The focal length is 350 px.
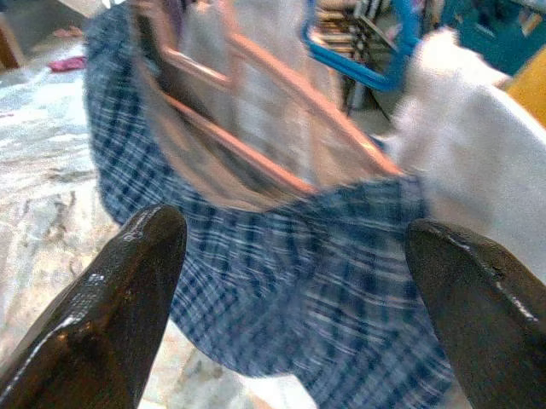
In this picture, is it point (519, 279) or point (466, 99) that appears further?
point (466, 99)

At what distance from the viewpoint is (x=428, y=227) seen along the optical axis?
91 mm

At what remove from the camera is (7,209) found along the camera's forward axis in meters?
1.10

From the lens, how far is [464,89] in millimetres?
163

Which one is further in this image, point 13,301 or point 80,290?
point 13,301

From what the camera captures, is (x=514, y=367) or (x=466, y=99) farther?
(x=466, y=99)

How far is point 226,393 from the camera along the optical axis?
0.75 m

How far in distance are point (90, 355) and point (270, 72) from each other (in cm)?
14.1

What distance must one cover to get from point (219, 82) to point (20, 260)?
1055mm

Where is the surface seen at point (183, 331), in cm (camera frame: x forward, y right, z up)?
(36.7, -9.8, -13.7)

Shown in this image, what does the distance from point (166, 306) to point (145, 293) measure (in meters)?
0.02

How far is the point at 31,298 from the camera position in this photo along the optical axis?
0.89 m

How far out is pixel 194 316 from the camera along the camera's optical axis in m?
0.34

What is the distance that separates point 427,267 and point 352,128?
0.07m

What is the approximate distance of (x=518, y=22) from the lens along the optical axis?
0.85 metres

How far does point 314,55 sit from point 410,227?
15.7cm

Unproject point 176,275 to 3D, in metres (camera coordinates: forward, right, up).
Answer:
(0.094, -0.027, -0.019)

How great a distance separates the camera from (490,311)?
0.218 feet

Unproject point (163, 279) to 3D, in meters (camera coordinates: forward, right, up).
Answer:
(0.082, -0.027, -0.018)

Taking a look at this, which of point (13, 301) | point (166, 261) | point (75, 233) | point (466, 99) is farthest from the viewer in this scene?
point (75, 233)

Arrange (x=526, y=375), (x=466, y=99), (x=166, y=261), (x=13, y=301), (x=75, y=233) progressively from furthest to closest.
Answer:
(x=75, y=233)
(x=13, y=301)
(x=466, y=99)
(x=166, y=261)
(x=526, y=375)

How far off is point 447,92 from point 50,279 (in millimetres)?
1058

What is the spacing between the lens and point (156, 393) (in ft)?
2.44
